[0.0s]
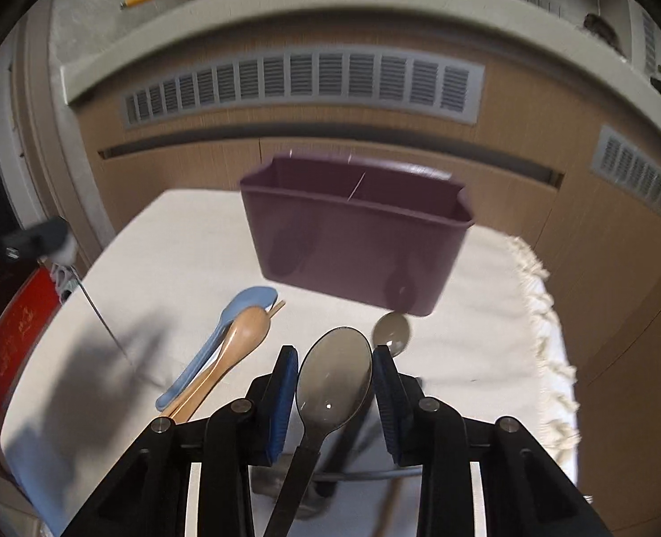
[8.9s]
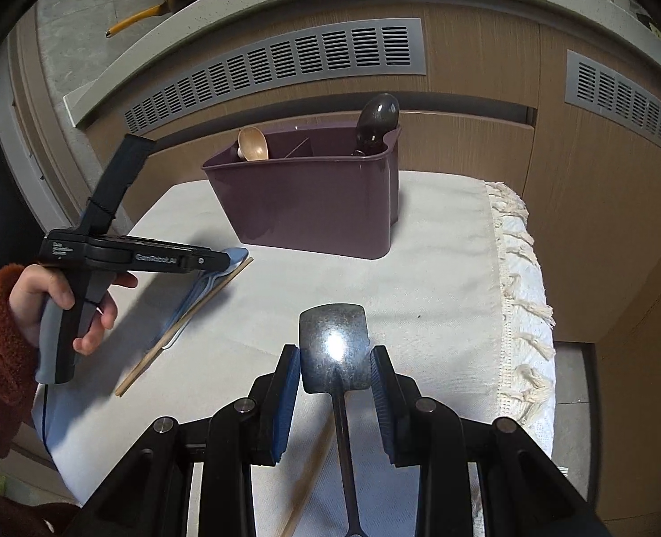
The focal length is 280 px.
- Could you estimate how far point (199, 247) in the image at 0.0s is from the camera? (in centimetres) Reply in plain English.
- Close to 31.6cm.
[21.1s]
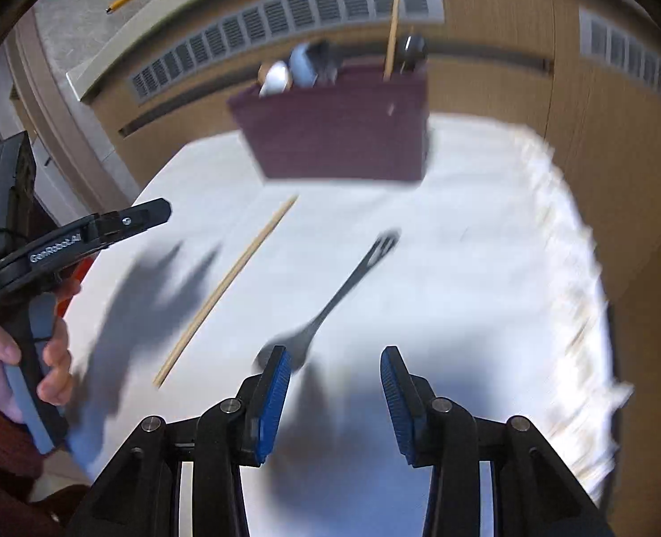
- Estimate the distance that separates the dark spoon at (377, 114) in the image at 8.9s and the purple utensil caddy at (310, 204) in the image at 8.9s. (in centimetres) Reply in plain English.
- That's roughly 10.1cm.
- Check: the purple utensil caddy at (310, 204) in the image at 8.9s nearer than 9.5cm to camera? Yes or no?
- No.
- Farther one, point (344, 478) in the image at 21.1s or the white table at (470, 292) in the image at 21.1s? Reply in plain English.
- It would be the white table at (470, 292) in the image at 21.1s.
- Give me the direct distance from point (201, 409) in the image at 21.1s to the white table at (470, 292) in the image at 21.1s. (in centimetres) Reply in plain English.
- It comes to 18.8cm.
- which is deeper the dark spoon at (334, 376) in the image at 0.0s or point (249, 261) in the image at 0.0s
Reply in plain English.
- Point (249, 261) in the image at 0.0s, I'd say.
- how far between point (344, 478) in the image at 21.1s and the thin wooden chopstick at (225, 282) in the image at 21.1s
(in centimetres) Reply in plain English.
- Roughly 16.5cm in a straight line.
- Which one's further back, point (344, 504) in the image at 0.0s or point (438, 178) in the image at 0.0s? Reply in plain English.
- Point (438, 178) in the image at 0.0s is the farther one.
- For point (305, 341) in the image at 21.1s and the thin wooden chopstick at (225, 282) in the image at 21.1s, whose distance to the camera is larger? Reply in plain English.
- It would be the thin wooden chopstick at (225, 282) in the image at 21.1s.
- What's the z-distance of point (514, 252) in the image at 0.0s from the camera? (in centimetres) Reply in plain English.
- Approximately 30.4cm.
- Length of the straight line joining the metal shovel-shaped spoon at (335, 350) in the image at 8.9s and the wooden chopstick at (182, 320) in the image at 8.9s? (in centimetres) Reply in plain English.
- Estimated: 19.0cm.
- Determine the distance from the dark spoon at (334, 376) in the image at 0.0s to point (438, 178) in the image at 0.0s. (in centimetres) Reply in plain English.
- roughly 18.9cm
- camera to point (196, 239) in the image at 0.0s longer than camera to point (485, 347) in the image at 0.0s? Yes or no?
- Yes.
